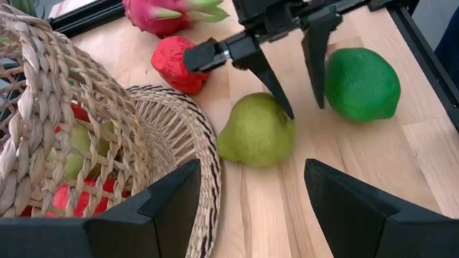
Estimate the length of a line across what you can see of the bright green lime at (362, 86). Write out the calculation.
Physical span ≈ 7.6 cm
Edges: (362, 47), (362, 122)
Span in pixels = 122 - 47 = 75 px
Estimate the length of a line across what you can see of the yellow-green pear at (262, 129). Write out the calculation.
Physical span ≈ 7.3 cm
Edges: (228, 120), (294, 139)
Span in pixels = √((294 - 228)² + (139 - 120)²) = 69 px
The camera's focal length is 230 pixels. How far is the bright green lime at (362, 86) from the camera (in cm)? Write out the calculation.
Distance = focal length · physical span / span in pixels = 230 · 7.6 / 75 = 23.3 cm
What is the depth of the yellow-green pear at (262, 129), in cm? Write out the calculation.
Distance = focal length · physical span / span in pixels = 230 · 7.3 / 69 = 24.3 cm
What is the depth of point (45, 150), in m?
0.15
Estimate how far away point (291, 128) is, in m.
0.24
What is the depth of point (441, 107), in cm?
24.1
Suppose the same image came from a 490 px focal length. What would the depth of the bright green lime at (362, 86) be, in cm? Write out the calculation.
Distance = focal length · physical span / span in pixels = 490 · 7.6 / 75 = 49.7 cm
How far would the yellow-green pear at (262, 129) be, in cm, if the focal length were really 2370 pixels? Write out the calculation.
Distance = focal length · physical span / span in pixels = 2370 · 7.3 / 69 = 250.7 cm
